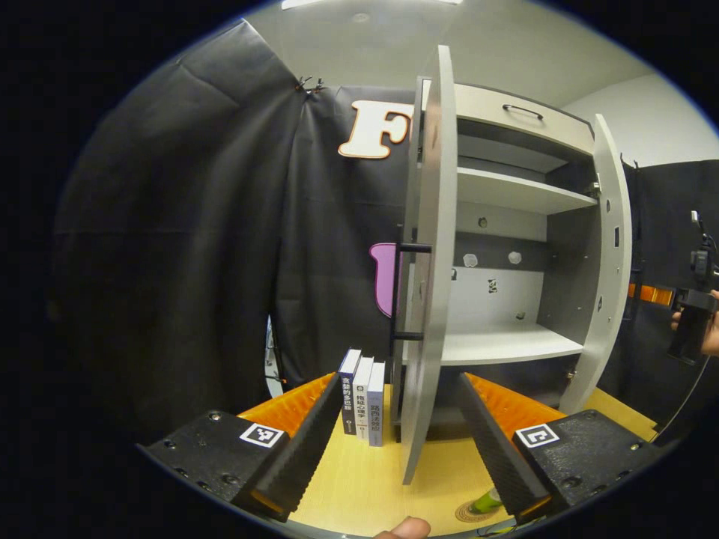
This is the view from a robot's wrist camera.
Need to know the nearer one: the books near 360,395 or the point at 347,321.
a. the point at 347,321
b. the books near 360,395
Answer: b
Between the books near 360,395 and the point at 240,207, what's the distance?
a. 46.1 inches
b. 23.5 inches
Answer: b
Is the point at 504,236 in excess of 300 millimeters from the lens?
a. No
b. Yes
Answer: b
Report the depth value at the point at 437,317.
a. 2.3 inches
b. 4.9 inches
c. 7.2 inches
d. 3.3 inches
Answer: c
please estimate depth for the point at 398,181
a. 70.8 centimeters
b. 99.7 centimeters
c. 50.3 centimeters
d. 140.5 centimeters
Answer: a
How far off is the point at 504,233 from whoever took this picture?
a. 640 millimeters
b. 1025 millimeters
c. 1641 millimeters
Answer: a
